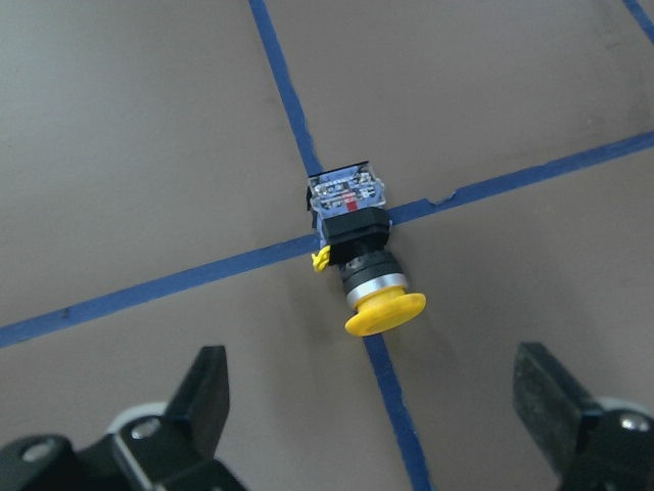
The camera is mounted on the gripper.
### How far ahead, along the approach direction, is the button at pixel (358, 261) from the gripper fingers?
6.2 cm.

